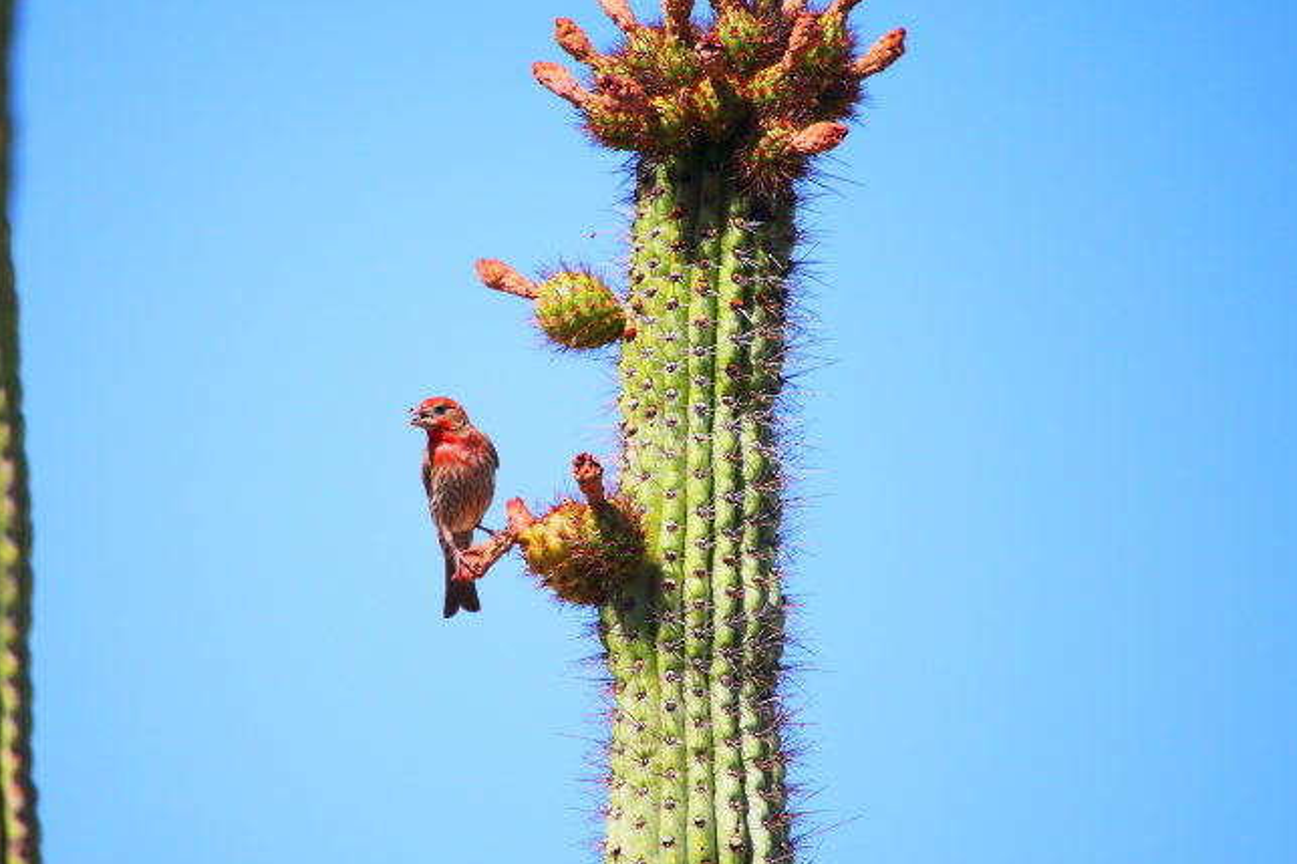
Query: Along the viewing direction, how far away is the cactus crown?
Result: 4.3 feet
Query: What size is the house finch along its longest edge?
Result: 0.5 feet
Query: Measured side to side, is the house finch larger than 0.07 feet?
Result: yes
